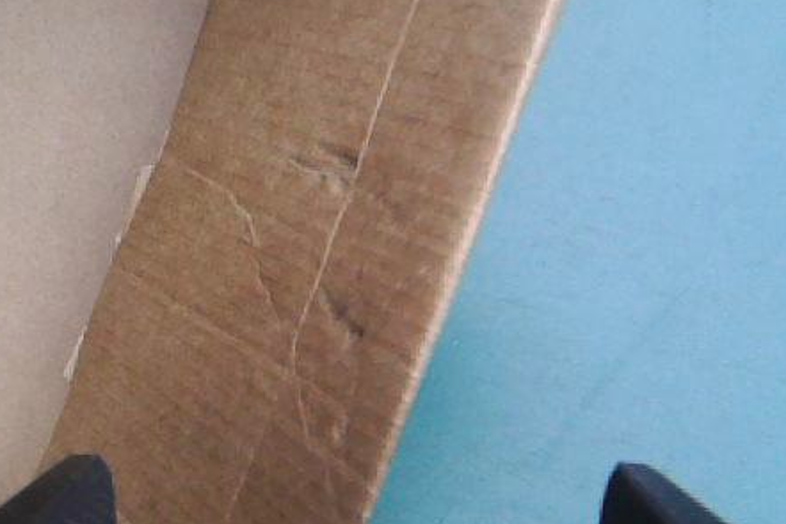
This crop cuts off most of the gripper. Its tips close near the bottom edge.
**Question:** Would the gripper still be short of the box at pixel (x=86, y=286) after advancing 20cm in the direction it points? (Y/N)
**Answer:** N

**Question:** Where does the box at pixel (x=86, y=286) sit laterally compared with the fingertips?
**Answer:** left by 7.8cm

